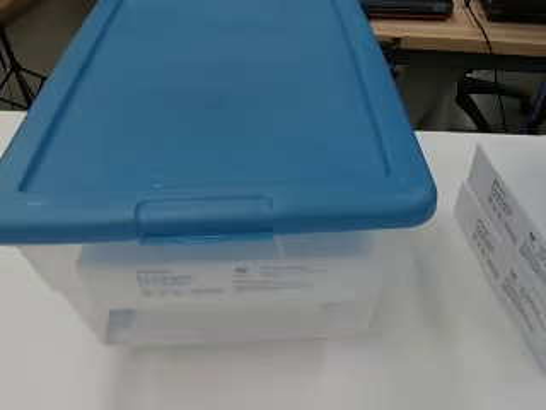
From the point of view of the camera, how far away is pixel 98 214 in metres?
0.31

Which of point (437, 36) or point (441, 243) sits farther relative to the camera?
point (437, 36)

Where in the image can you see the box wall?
(231, 282)

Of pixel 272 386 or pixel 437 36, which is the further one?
pixel 437 36

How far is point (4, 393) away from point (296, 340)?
25.7 cm

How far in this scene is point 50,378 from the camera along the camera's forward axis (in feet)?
1.50

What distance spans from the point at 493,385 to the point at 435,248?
0.534 ft

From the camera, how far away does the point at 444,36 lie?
1.14 m

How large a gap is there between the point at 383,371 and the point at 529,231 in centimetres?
18.1

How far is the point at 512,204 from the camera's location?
0.49 metres

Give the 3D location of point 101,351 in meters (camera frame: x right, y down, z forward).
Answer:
(-0.160, 0.134, 0.479)

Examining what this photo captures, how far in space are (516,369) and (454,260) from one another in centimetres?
13.2

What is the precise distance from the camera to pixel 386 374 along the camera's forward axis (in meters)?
0.46

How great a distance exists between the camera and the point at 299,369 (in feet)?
1.53

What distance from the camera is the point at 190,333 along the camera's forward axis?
0.46 metres

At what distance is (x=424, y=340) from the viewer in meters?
0.49

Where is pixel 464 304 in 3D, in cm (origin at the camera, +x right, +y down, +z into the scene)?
(18.9, 10.0, 52.1)

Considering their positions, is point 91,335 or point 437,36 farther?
point 437,36
